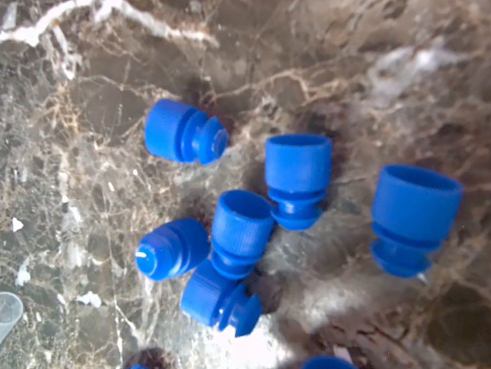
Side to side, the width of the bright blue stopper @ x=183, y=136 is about 15 millimetres.
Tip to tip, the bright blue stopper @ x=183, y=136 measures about 23 millimetres.
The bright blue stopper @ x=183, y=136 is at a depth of 104 millimetres.
